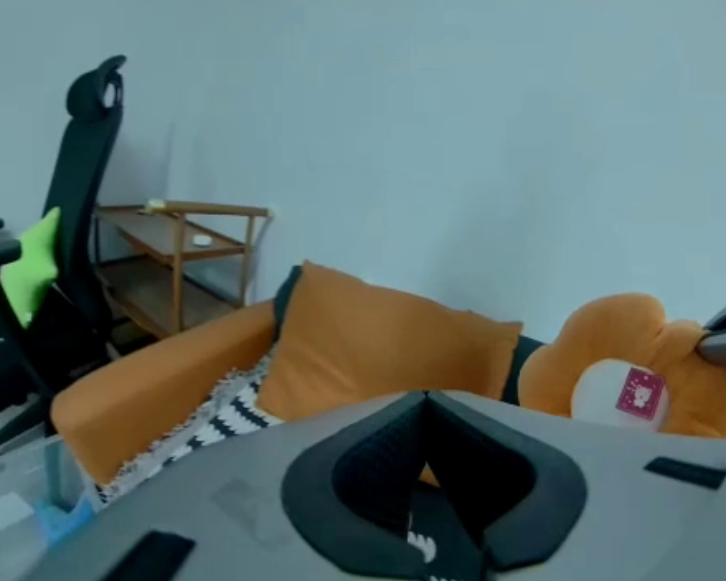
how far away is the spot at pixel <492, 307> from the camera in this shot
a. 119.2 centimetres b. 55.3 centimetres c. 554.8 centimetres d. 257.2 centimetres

b

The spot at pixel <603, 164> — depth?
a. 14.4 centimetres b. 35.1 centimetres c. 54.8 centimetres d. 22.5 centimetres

b

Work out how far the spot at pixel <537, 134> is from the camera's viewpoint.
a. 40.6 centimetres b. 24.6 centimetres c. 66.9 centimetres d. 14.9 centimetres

a

